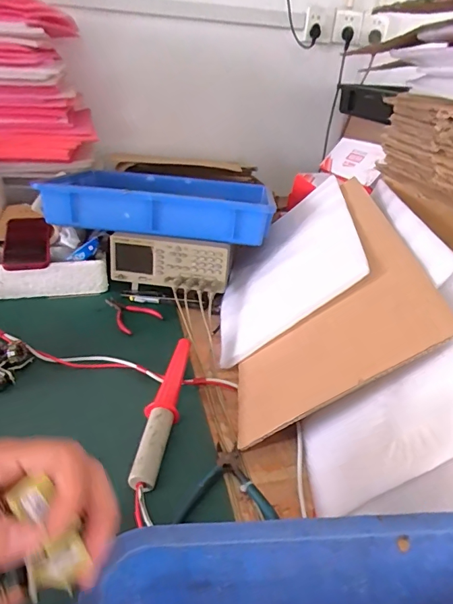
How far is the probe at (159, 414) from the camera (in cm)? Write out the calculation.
Endpoints: (186, 338), (133, 490)
Actual span ~ 21.6 cm
Apparent span = sqrt((186 - 133)**2 + (490 - 338)**2) = 161 px
Focal length ~ 430 px
Distance = focal length * actual span / apparent span = 430 * 21.6 / 161 = 57.7 cm
